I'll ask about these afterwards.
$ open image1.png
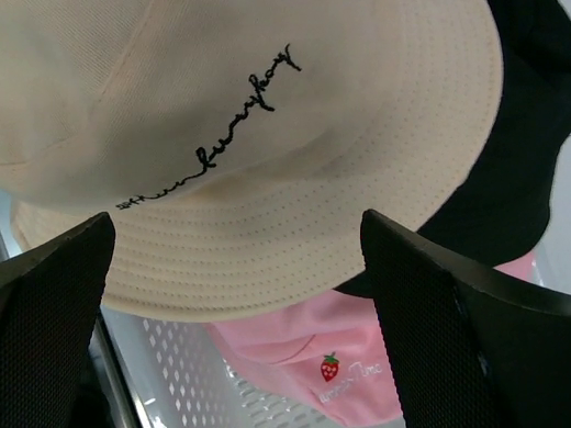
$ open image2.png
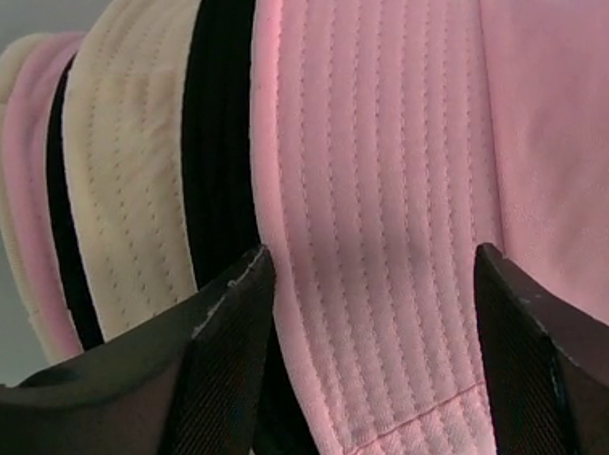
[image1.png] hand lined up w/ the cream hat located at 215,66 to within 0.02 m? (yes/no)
No
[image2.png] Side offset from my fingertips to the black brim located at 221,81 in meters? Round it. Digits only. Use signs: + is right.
-0.04
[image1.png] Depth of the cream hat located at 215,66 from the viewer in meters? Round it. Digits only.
0.13
